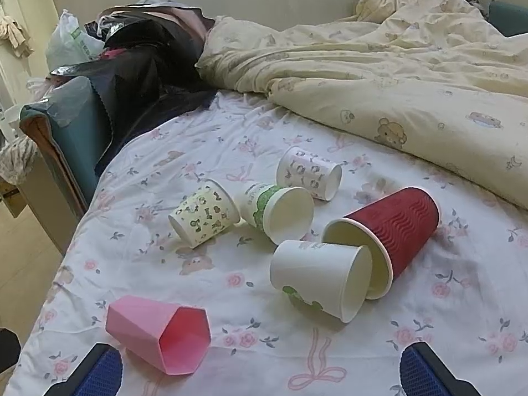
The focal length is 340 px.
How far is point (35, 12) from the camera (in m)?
2.170
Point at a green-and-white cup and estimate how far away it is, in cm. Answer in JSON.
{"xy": [277, 211], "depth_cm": 38.1}
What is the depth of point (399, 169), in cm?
46.4
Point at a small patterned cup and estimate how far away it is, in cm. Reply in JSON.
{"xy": [308, 174], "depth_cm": 44.1}
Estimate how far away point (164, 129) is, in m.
0.736
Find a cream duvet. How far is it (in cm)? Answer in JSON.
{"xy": [496, 102], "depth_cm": 43.5}
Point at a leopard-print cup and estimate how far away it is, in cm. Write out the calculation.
Pixel: (203, 219)
Opposite edges: (179, 236), (228, 195)
Size in the image = sqrt((228 - 179)^2 + (236 - 195)^2) = 64 px
Physical size: about 7.8 cm
Depth = focal length * physical size / size in the image = 340 * 7.8 / 64 = 41.4 cm
